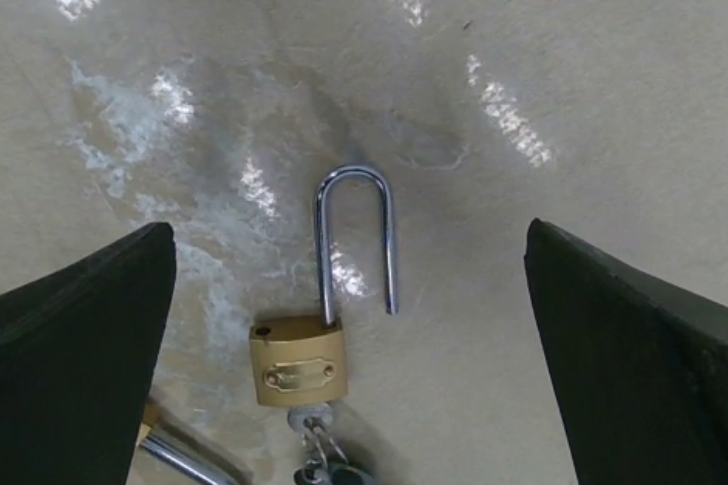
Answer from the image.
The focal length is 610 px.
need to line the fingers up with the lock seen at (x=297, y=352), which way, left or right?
My answer: left.
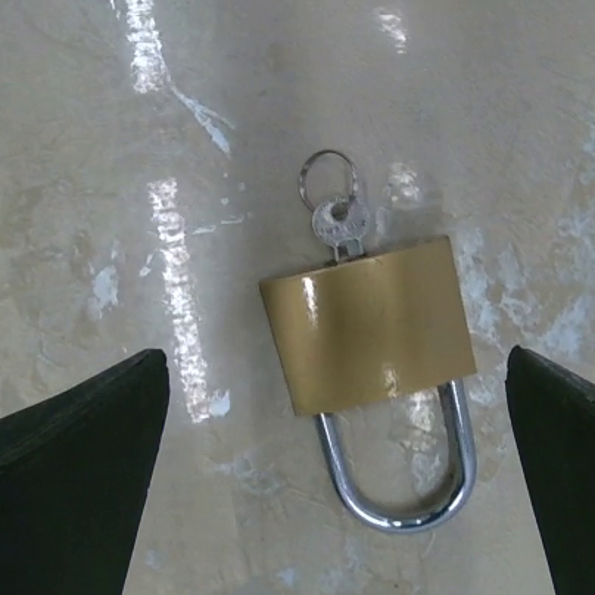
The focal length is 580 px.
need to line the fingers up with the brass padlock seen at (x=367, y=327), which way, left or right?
My answer: right.
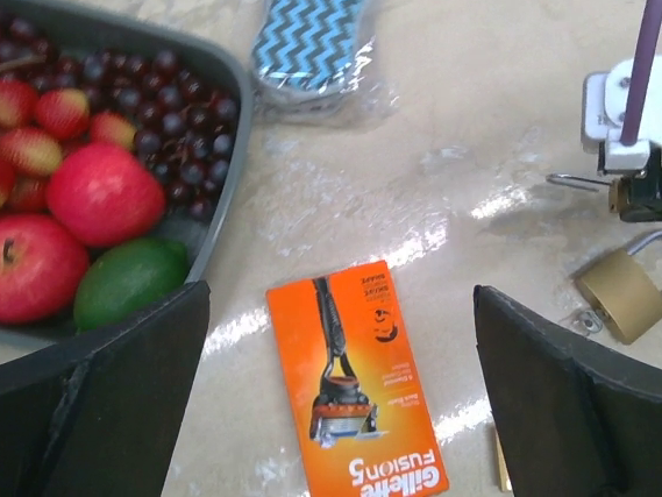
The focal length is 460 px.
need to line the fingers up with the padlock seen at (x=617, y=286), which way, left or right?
My answer: right.
